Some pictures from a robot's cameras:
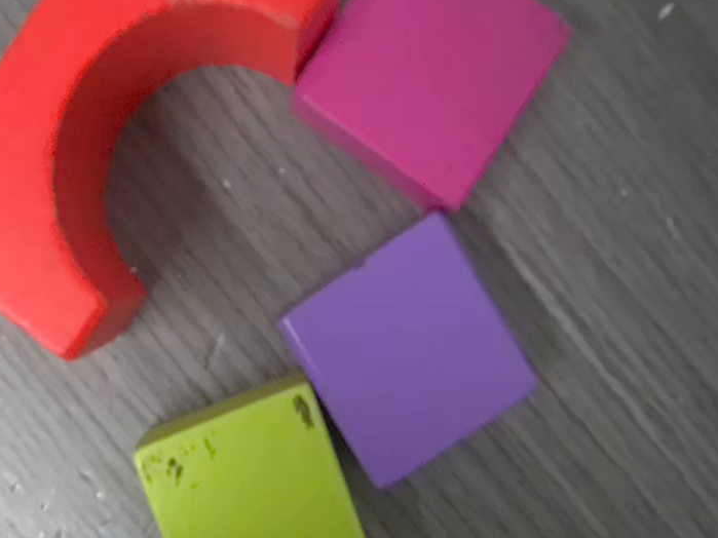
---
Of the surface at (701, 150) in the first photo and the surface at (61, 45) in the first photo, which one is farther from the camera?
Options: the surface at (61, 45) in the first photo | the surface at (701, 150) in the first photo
the surface at (701, 150) in the first photo
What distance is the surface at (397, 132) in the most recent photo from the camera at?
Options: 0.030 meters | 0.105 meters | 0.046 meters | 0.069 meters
0.105 meters
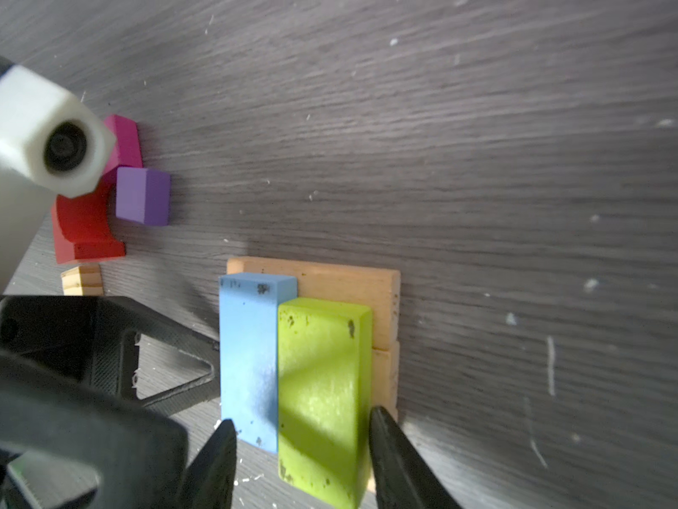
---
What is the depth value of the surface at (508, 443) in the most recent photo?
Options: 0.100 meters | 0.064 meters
0.100 meters
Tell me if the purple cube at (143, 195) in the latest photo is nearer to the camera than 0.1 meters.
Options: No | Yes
No
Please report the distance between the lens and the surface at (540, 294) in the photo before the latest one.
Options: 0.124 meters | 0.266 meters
0.124 meters
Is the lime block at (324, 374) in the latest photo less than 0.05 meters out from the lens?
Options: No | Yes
No
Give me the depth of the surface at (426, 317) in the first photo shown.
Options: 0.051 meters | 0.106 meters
0.106 meters
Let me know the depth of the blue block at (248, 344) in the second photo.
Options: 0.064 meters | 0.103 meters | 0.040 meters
0.103 meters
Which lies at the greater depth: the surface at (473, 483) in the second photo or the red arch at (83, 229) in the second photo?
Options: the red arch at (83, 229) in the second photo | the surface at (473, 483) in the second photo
the red arch at (83, 229) in the second photo
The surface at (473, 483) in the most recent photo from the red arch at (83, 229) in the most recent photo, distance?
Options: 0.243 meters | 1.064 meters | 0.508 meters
0.243 meters
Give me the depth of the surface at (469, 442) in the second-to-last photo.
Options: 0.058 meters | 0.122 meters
0.122 meters
